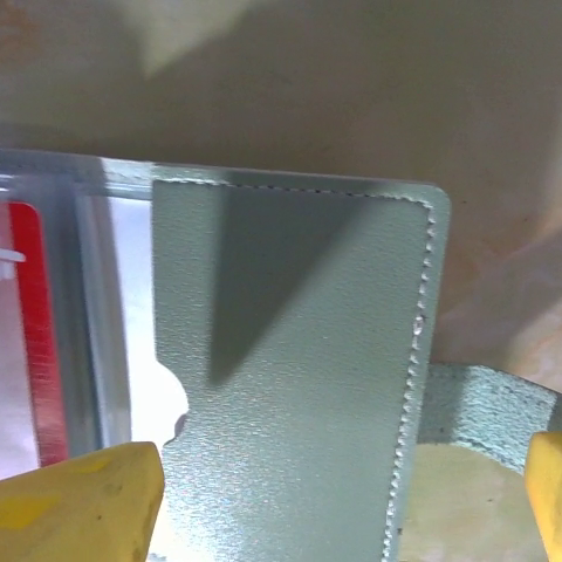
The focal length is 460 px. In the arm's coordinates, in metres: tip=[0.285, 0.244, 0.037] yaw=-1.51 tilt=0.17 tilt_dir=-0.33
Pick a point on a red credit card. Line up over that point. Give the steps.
Red credit card: at (11, 409)
Where the gripper would land: (342, 446)
Error right in the image: about -0.071 m
Error up in the image: about 0.010 m
Image right, in the arm's axes = (cos(yaw), sin(yaw)) = (cos(-1.51), sin(-1.51)) = (0.061, -0.998)
Image up, in the arm's axes = (-sin(yaw), cos(yaw)) = (0.998, 0.061)
Move = error right * image right + error up * image up = -0.071 * (0.061, -0.998) + 0.010 * (0.998, 0.061) = (0.006, 0.071) m
New position = tip + move = (0.285, 0.244) + (0.006, 0.071) = (0.291, 0.315) m
Length of the move = sqrt(0.006^2 + 0.071^2) = 0.071 m
Lined up already (within 0.02 m)? 0.071 >= 0.02, so no
